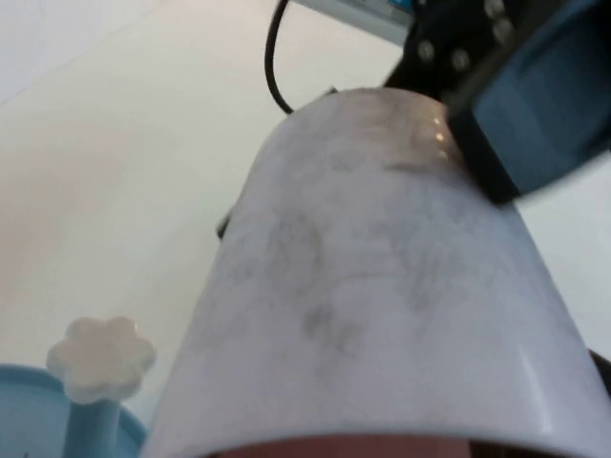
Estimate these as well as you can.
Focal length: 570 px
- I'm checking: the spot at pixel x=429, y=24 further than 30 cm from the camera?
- no
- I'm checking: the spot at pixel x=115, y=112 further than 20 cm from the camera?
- yes
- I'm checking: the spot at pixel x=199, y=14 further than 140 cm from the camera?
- no
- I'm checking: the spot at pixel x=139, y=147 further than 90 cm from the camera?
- no
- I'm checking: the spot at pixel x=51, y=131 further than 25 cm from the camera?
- yes
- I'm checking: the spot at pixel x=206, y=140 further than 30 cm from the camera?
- yes
